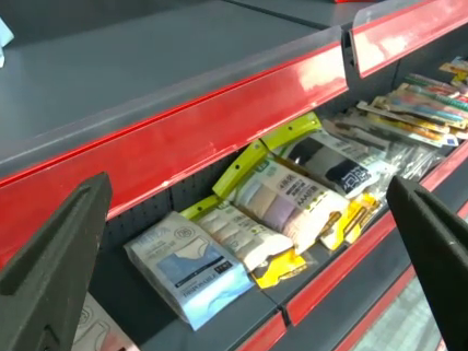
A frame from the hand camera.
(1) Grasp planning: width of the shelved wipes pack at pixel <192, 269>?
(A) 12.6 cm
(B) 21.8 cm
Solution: A
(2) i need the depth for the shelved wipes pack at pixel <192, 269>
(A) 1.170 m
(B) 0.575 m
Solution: B
